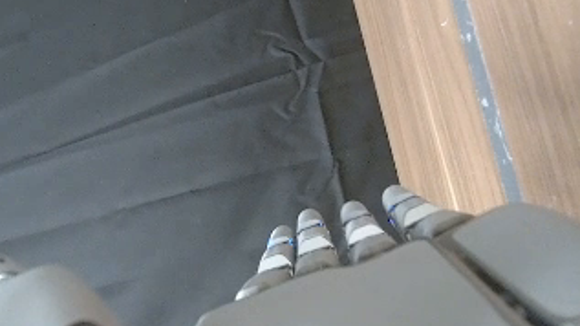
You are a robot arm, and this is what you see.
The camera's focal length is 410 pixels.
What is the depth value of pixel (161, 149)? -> roughly 20.6 inches
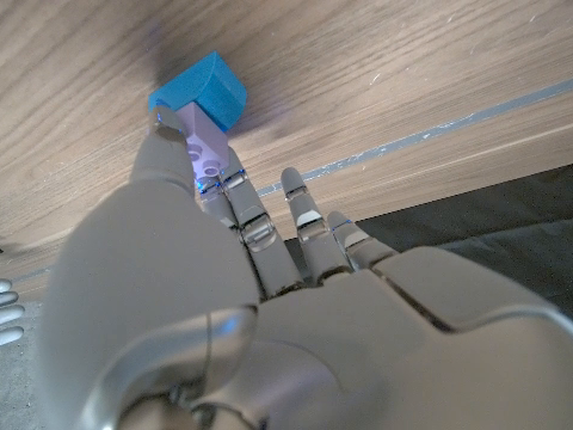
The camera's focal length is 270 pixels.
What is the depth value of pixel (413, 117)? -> roughly 9.2 inches
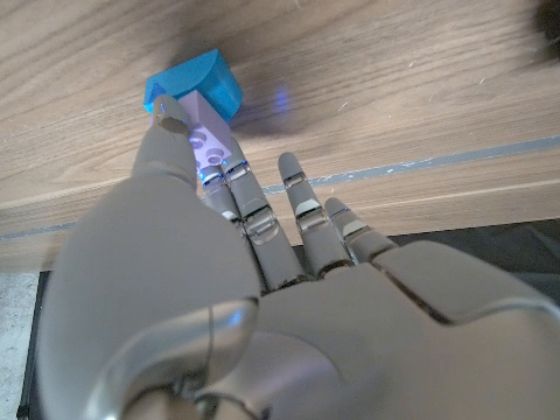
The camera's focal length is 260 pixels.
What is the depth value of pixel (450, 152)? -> roughly 9.9 inches
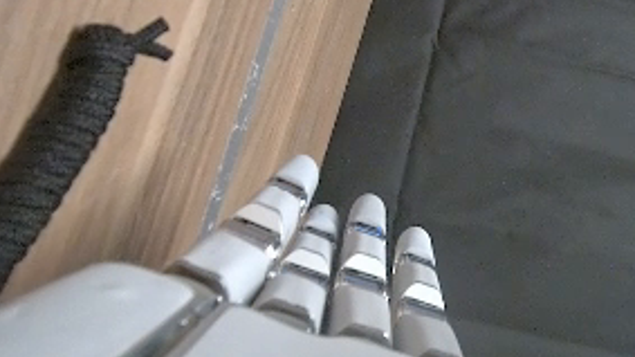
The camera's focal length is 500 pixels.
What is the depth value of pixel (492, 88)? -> roughly 20.5 inches
